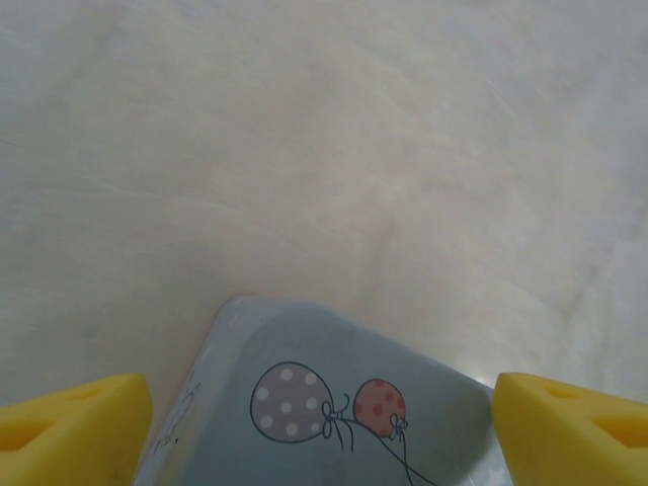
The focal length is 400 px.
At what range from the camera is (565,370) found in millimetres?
201

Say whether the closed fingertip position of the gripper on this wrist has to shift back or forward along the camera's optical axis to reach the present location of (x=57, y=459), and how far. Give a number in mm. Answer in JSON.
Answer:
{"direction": "back", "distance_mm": 31}

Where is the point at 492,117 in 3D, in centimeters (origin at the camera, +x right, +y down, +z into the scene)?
(8.6, -6.2, 19.5)

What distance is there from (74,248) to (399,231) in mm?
125

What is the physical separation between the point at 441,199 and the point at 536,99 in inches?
3.22

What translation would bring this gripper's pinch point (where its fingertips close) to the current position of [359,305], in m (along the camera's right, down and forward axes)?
(0.017, -0.010, 0.073)

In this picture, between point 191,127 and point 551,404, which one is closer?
point 551,404

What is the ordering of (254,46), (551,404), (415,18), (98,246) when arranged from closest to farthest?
1. (551,404)
2. (98,246)
3. (254,46)
4. (415,18)

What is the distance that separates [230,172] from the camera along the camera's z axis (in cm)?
15.2

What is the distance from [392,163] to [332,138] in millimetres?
29

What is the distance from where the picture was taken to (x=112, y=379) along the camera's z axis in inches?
3.36

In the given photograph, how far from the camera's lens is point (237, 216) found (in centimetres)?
15.2

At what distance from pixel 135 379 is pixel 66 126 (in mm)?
97

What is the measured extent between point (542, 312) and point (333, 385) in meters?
0.161

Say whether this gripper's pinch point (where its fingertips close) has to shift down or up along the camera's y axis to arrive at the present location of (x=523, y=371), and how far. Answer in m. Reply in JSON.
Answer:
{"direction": "down", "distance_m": 0.027}

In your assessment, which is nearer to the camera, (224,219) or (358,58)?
(224,219)

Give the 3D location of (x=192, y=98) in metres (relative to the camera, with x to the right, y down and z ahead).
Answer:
(-0.047, -0.055, 0.149)

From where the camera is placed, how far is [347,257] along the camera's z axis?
0.166m

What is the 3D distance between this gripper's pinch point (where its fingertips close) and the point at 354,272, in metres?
0.078

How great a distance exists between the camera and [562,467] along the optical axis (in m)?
0.069

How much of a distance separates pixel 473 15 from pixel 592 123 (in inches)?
3.58

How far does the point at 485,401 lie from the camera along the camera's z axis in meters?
0.095

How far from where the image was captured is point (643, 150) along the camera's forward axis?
0.230m

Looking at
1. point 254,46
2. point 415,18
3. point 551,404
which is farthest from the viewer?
point 415,18

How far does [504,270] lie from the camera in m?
0.192

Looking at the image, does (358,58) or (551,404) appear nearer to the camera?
(551,404)

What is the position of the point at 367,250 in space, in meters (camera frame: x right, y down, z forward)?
(0.021, 0.003, 0.169)
